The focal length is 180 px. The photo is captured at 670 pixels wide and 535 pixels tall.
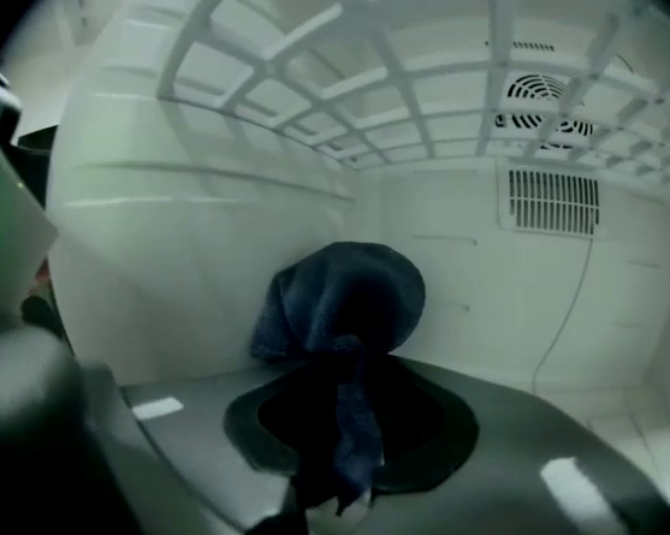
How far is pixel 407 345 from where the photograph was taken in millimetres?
172

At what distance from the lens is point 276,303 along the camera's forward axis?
0.11m

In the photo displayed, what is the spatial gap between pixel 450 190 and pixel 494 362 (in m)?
0.17

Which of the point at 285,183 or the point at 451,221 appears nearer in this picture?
the point at 285,183

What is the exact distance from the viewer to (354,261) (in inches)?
3.73

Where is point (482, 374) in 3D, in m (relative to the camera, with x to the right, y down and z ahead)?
(0.141, 0.107, 0.128)

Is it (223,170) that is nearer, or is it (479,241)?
(223,170)

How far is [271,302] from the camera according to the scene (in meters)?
0.11

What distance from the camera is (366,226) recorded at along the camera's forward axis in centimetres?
17.3

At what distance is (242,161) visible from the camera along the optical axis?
7.6cm

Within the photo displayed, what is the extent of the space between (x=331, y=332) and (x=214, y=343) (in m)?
0.06

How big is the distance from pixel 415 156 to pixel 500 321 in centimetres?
15.9

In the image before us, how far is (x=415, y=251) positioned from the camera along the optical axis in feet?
0.51

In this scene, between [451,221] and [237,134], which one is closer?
[237,134]

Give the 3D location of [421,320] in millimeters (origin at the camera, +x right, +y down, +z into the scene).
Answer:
(83, 52, 161)

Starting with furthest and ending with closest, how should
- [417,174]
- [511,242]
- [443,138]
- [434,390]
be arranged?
[417,174], [511,242], [443,138], [434,390]

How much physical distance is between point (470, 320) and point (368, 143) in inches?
6.59

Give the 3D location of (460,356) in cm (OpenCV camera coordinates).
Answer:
(11.9, 8.8, 14.2)

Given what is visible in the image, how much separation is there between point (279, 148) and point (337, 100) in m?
0.04

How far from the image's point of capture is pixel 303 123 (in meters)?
0.10

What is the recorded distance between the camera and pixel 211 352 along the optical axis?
0.236 feet

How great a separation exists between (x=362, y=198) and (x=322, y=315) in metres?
0.12

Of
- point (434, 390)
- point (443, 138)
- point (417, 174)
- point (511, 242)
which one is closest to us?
point (434, 390)
